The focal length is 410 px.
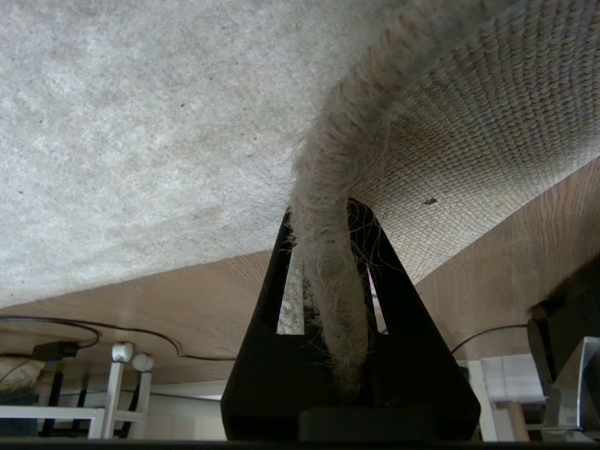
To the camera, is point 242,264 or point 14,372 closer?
point 242,264

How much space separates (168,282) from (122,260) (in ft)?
0.325

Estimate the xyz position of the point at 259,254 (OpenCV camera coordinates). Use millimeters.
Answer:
(-52, 37, 518)

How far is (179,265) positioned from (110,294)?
7.78 inches

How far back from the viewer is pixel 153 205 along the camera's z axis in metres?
0.402

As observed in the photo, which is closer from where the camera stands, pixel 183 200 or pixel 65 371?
pixel 183 200

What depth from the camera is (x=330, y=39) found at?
0.789 feet

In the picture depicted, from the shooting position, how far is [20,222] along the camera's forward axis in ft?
1.401

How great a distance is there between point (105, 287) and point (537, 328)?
2.409ft

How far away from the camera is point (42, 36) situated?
23.2 cm

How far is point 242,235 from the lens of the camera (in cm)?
46.4

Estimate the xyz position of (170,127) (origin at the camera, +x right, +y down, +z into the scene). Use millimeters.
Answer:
(-97, -73, 304)

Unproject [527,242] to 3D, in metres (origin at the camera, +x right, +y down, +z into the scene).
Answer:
(0.291, 0.023, 0.520)

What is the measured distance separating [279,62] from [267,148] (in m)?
0.084

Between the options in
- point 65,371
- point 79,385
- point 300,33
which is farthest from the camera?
point 79,385

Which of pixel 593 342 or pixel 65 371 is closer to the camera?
pixel 593 342

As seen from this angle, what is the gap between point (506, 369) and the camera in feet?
4.503

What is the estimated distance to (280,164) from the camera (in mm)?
346

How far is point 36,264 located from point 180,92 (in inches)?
15.64

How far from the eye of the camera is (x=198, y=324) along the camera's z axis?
834 mm

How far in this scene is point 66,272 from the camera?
557 mm

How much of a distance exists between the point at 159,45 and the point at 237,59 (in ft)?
0.153

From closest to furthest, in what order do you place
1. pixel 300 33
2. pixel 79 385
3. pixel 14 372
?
pixel 300 33 < pixel 14 372 < pixel 79 385
